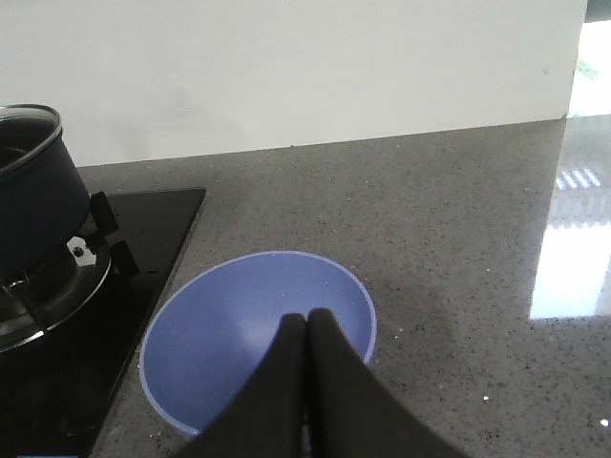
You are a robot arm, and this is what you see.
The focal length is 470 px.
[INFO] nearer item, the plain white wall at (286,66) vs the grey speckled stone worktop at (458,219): the grey speckled stone worktop
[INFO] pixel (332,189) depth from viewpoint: 56 centimeters
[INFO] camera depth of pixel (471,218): 47 centimeters
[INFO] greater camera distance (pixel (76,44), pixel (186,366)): pixel (76,44)
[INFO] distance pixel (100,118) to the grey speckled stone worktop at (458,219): 49 centimeters
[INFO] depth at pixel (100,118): 65 centimeters
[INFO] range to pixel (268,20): 57 centimeters
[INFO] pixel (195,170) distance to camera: 64 centimeters
